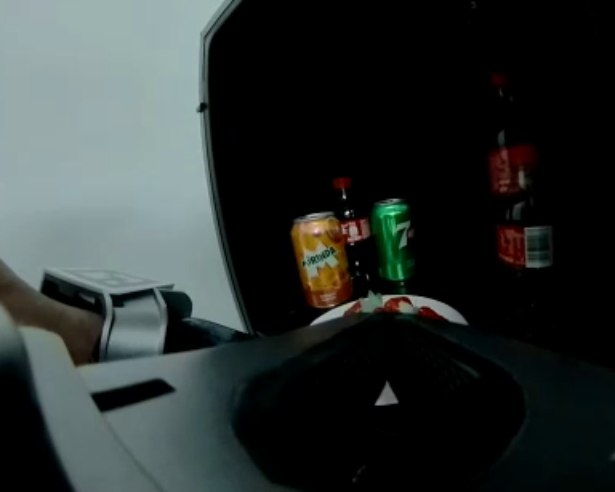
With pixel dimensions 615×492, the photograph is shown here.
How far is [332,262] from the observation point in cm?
27.8

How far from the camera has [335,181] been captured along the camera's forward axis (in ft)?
1.05

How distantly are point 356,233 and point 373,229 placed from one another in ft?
0.08

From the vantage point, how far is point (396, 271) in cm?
30.5

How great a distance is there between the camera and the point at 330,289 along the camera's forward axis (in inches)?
11.18

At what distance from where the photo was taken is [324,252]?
0.28 meters

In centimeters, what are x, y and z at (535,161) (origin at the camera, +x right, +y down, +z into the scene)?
(15.1, -5.4, 10.8)

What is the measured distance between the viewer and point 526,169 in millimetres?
115

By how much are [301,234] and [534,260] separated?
0.741 feet

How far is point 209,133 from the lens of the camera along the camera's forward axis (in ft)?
0.80

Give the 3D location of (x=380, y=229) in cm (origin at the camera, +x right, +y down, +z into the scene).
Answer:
(9.2, -1.9, 30.3)

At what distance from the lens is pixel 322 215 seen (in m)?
0.28

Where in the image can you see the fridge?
[356,82]
